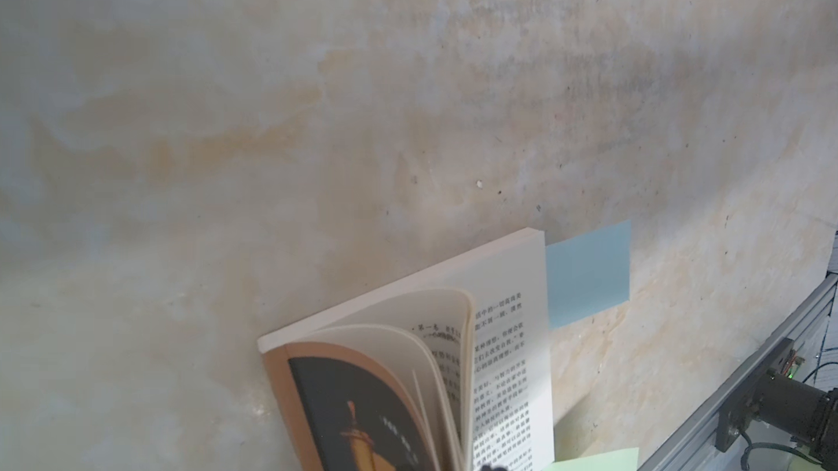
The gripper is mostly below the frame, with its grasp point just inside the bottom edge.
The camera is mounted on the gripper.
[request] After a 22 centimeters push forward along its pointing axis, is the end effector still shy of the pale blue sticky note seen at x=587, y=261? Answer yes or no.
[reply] No
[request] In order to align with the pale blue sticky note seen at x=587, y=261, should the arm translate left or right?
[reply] Right
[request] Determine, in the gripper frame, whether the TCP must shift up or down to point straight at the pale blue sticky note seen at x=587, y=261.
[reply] Down
